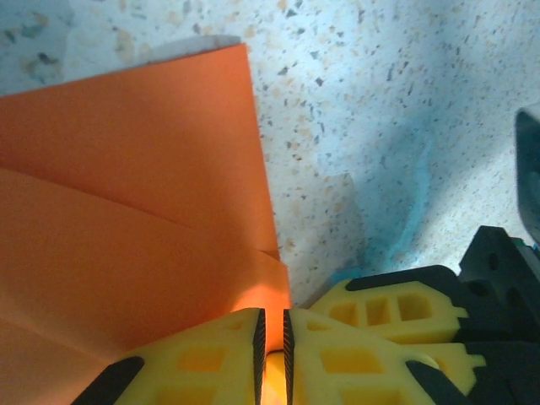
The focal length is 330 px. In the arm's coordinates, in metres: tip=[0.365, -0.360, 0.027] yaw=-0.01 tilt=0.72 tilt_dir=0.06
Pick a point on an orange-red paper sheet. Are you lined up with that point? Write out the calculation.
Orange-red paper sheet: at (137, 232)
Where the gripper would land if it went straight down: (250, 302)
Offset right in the picture ~ -0.028 m
Offset up in the picture ~ 0.035 m
Picture right, in the arm's axes = (cos(yaw), sin(yaw)) = (cos(-0.01), sin(-0.01)) = (1.000, -0.010)
Picture up, in the arm's axes = (-sin(yaw), cos(yaw)) = (0.010, 1.000)
Move = offset right * picture right + offset up * picture up = -0.028 * (1.000, -0.010) + 0.035 * (0.010, 1.000) = (-0.028, 0.035) m
New position = tip + move = (0.365, -0.360) + (-0.028, 0.035) = (0.337, -0.325) m
Length of the move = sqrt((-0.028)**2 + 0.035**2) = 0.045 m
Lined up (within 0.02 m)? 0.045 >= 0.02, so no
